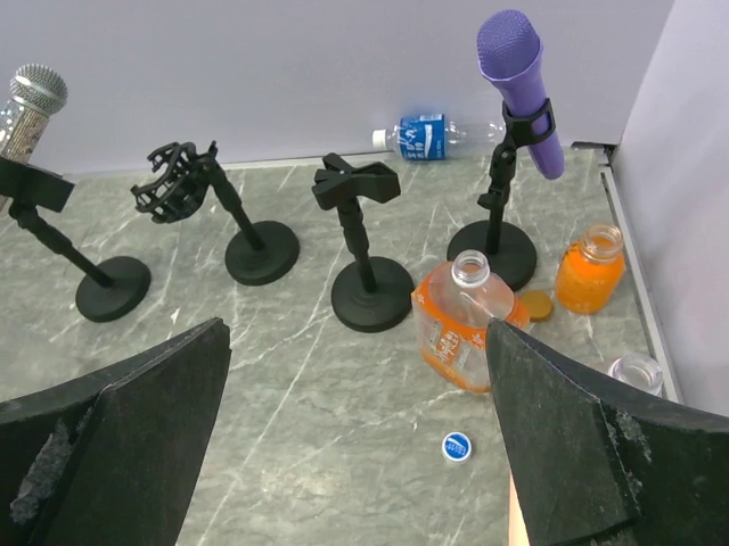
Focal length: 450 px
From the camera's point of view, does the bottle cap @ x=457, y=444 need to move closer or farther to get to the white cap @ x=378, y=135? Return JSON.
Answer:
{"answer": "farther"}
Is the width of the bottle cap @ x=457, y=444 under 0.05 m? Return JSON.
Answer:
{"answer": true}
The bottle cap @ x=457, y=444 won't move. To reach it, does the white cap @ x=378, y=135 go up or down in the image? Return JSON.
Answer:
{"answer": "down"}
